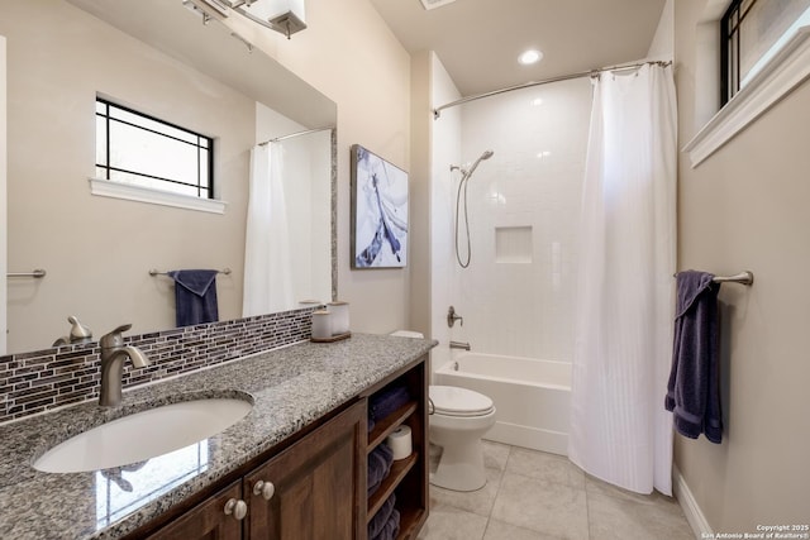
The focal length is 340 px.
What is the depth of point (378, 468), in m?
1.286
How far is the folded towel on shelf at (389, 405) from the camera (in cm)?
136.7
